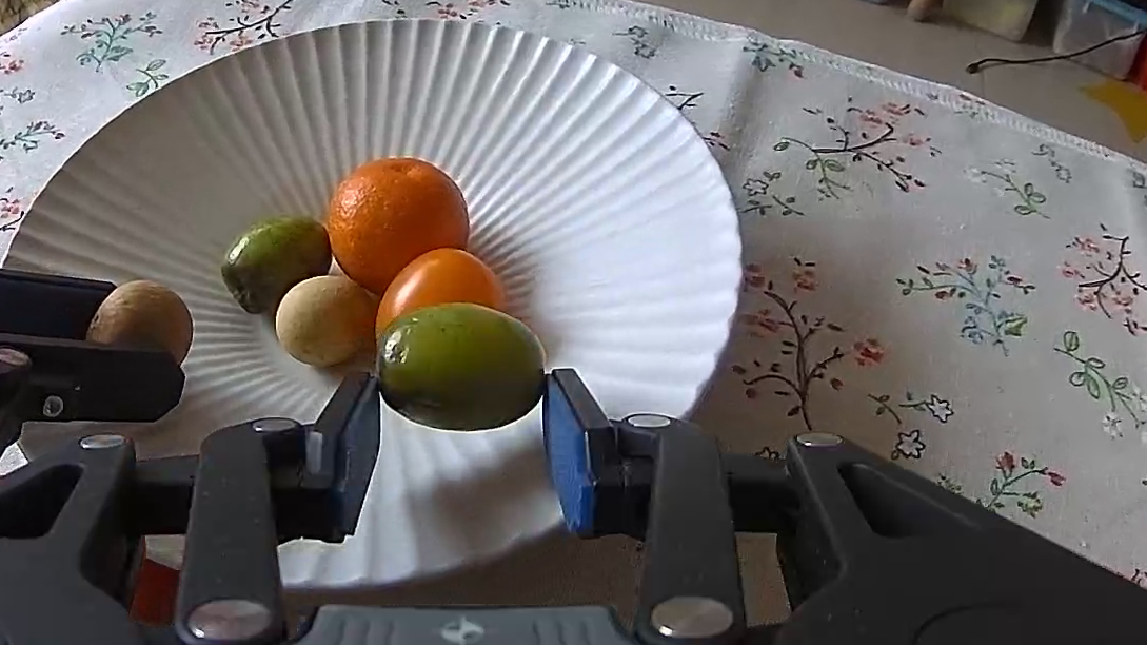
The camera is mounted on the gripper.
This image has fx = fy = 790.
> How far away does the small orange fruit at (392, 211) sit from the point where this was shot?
about 21cm
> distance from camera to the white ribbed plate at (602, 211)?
about 23cm
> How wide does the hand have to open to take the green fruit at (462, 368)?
about 3cm
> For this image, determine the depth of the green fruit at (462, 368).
about 14cm
